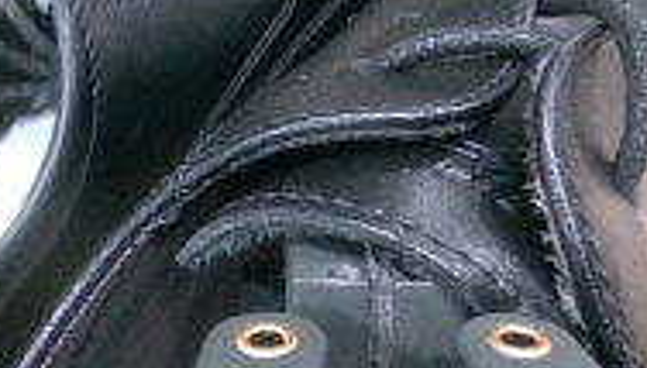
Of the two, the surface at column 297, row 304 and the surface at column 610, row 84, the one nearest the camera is the surface at column 297, row 304.
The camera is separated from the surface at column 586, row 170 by 3.7 inches.
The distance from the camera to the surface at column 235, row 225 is 3.7 inches.
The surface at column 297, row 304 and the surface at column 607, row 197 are 1.6 inches apart.
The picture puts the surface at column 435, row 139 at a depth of 3.9 inches.
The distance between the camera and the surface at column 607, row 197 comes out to 3.7 inches.
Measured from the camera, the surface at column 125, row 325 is 3.8 inches away.
